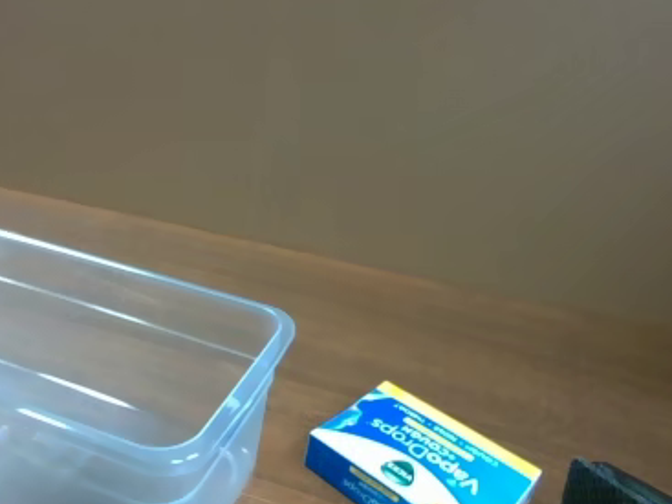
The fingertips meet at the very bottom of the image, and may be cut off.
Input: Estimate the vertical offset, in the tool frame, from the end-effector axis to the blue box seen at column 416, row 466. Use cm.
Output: down: 17.0 cm
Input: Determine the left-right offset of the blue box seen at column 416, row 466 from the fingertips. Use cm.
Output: right: 6.8 cm
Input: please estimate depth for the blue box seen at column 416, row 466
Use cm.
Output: 33.6 cm
